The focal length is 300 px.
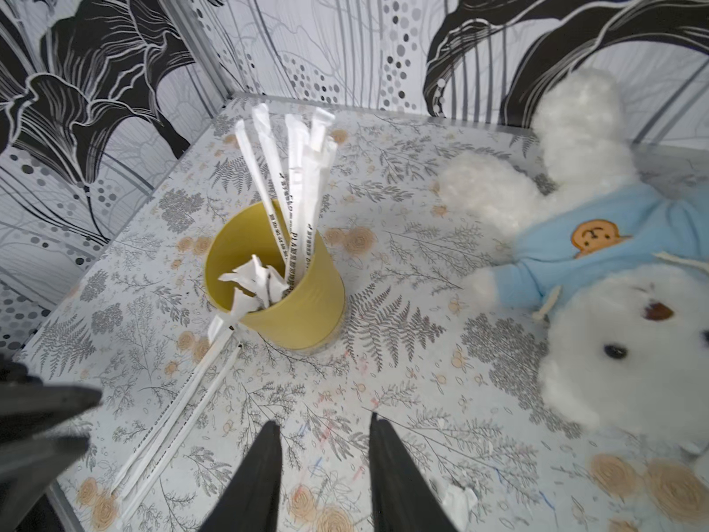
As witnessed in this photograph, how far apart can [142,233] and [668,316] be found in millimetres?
712

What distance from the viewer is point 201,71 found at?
2.251 feet

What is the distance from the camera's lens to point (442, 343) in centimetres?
35.1

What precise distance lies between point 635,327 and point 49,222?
851mm

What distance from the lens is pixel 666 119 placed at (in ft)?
1.327

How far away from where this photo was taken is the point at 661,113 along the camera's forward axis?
40.2 cm

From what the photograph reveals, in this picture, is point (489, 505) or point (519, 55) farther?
point (519, 55)

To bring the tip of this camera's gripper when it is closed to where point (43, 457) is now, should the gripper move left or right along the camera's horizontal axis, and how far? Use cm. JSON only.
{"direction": "left", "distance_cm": 11.1}

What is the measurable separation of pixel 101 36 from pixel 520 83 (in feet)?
2.365

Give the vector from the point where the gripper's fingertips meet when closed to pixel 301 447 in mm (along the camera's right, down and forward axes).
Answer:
(-51, 138, 233)

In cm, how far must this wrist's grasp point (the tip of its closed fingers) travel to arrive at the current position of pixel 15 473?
12.3

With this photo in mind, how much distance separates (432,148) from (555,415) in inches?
14.26

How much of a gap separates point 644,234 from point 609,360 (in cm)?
9.6

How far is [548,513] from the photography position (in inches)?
10.71

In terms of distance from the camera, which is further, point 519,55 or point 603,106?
point 519,55

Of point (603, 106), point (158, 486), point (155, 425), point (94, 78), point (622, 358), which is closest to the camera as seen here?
point (622, 358)

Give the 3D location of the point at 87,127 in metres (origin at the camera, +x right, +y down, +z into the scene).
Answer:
(-0.521, -0.250, 0.528)

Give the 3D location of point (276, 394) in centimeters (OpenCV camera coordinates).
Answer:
(-9.8, 14.8, 36.0)

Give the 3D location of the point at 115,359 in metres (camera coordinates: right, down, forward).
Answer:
(-0.376, 0.137, 0.430)

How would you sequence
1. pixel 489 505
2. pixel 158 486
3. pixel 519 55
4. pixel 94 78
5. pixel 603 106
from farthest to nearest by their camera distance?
pixel 94 78 > pixel 519 55 > pixel 158 486 > pixel 603 106 > pixel 489 505

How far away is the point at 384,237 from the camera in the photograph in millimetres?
430

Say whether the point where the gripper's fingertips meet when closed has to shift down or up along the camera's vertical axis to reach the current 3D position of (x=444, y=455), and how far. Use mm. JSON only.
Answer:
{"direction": "down", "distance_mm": 123}

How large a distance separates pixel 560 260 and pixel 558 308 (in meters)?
0.040

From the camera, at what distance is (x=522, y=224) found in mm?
343

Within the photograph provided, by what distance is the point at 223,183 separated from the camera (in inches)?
22.12

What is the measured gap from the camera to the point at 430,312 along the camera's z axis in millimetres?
368

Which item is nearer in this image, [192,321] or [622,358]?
[622,358]
